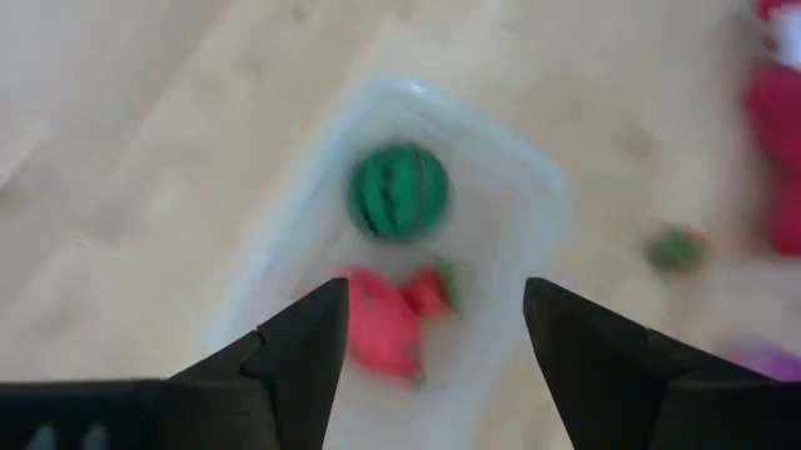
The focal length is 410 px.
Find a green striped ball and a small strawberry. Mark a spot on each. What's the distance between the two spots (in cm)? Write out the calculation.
Green striped ball: at (399, 191), depth ≈ 21.3 cm
Small strawberry: at (429, 290), depth ≈ 24.1 cm
Difference across the image ≈ 5.9 cm
Depth difference = 24.1 − 21.3 = 2.8 cm
Total distance = √(difference across the image² + depth difference²) = √(5.9² + 2.8²) = 6.5 cm
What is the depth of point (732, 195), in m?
0.300
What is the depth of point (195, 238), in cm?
25.8
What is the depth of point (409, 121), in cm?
28.1
